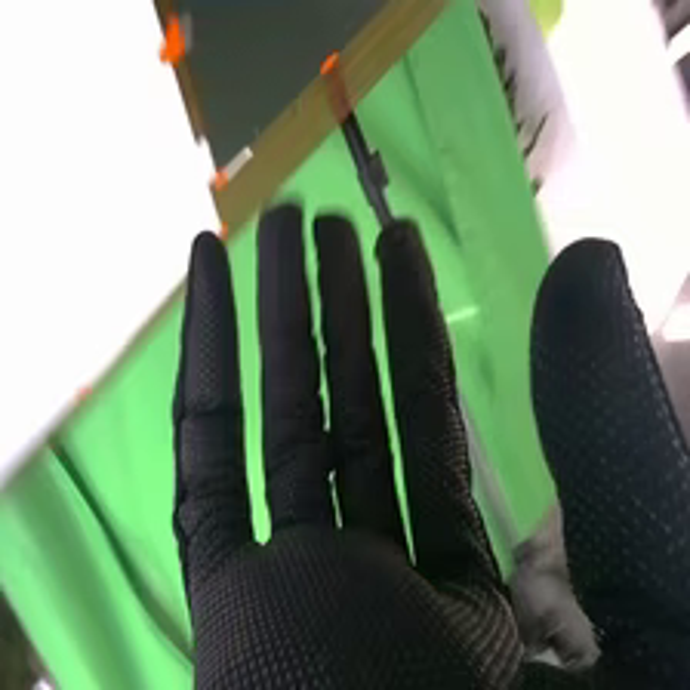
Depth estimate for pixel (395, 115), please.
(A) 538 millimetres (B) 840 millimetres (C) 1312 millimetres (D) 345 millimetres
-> C
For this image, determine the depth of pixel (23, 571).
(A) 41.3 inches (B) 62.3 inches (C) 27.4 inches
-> A
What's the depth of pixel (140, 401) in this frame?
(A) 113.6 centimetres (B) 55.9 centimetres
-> A
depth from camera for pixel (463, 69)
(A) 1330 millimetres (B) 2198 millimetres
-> A
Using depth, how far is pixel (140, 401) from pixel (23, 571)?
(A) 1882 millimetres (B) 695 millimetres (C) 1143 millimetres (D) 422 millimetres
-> D
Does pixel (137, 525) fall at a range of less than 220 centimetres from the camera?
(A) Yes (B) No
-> A
